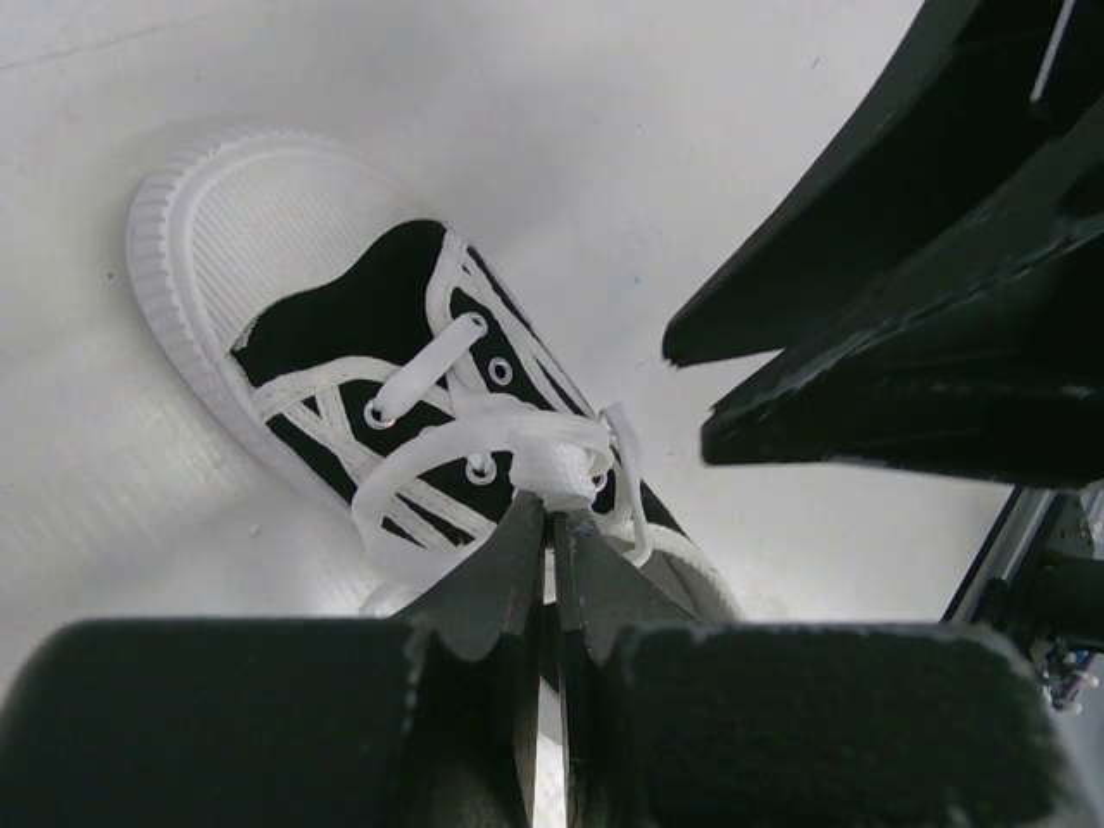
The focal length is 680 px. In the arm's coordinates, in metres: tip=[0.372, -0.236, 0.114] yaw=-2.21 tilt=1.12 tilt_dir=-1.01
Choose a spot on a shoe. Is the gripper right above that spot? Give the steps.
Shoe: pixel (342, 332)
Where the gripper would land: (466, 502)
Error right in the image ≈ -0.029 m
Error up in the image ≈ 0.046 m
Image right, in the arm's axes = (cos(yaw), sin(yaw)) = (cos(-2.21), sin(-2.21)) = (-0.597, -0.803)
Image up, in the arm's axes = (-sin(yaw), cos(yaw)) = (0.803, -0.597)
Move = error right * image right + error up * image up = -0.029 * (-0.597, -0.803) + 0.046 * (0.803, -0.597) = (0.054, -0.004) m
New position = tip + move = (0.372, -0.236) + (0.054, -0.004) = (0.426, -0.240) m
Length of the move = sqrt(0.054^2 + (-0.004)^2) = 0.054 m
Lined up (within 0.02 m)? 0.054 >= 0.02, so no
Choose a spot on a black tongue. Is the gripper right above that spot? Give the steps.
Black tongue: pixel (370, 311)
Where the gripper would land: (466, 502)
Error right in the image ≈ -0.021 m
Error up in the image ≈ 0.053 m
Image right, in the arm's axes = (cos(yaw), sin(yaw)) = (cos(-2.21), sin(-2.21)) = (-0.597, -0.803)
Image up, in the arm's axes = (-sin(yaw), cos(yaw)) = (0.803, -0.597)
Move = error right * image right + error up * image up = -0.021 * (-0.597, -0.803) + 0.053 * (0.803, -0.597) = (0.055, -0.015) m
New position = tip + move = (0.372, -0.236) + (0.055, -0.015) = (0.427, -0.251) m
Length of the move = sqrt(0.055^2 + (-0.015)^2) = 0.057 m
Lined up (within 0.02 m)? 0.057 >= 0.02, so no
